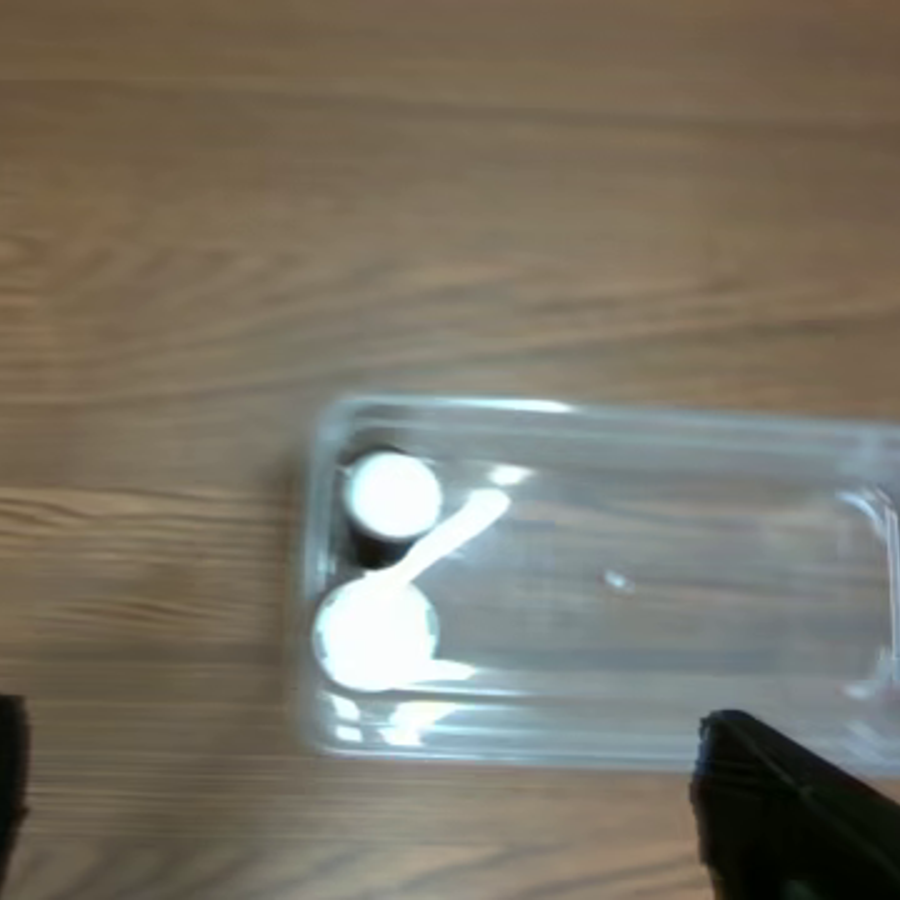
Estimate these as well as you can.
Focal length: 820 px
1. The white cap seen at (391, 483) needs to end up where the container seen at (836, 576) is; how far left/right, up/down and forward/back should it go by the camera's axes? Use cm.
23.3 centimetres right, 5.3 centimetres down, 13.2 centimetres forward
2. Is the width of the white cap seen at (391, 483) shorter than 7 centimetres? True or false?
True
